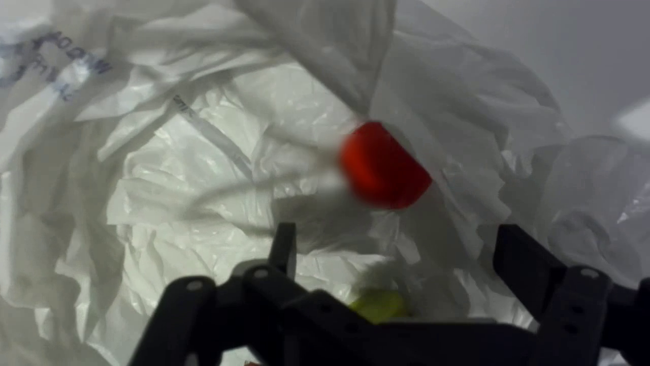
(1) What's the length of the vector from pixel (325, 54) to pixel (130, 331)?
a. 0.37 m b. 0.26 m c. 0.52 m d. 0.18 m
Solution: d
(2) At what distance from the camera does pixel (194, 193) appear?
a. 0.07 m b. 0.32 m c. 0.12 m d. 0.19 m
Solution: d
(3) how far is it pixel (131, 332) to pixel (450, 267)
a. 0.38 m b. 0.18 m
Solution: b
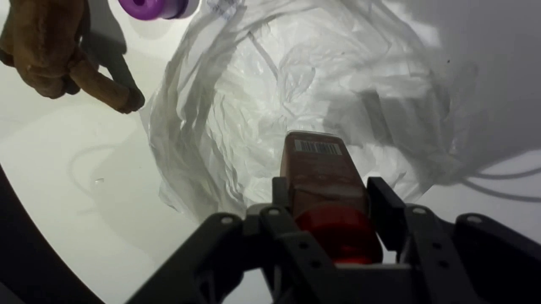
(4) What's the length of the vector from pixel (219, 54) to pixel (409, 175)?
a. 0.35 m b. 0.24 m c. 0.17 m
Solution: b
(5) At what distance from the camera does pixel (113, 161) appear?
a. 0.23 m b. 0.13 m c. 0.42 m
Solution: c
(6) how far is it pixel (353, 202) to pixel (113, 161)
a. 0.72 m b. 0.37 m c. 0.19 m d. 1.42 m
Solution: b
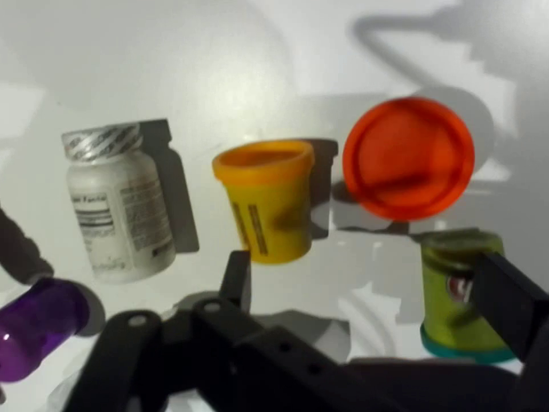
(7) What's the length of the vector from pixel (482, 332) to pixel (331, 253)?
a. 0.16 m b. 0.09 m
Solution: b
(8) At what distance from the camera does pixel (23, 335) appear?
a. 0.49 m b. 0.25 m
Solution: b
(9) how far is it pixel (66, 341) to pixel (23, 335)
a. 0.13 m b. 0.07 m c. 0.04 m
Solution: b
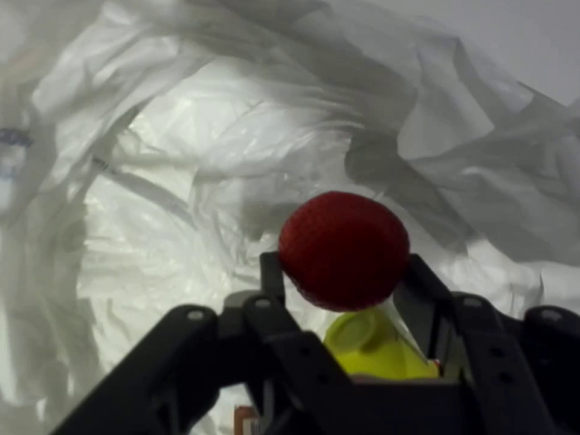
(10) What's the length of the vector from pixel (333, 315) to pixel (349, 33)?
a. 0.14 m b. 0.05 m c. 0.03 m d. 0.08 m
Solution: a
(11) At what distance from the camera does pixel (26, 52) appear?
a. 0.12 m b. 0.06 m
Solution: a
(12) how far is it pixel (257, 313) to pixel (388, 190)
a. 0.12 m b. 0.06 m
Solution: a
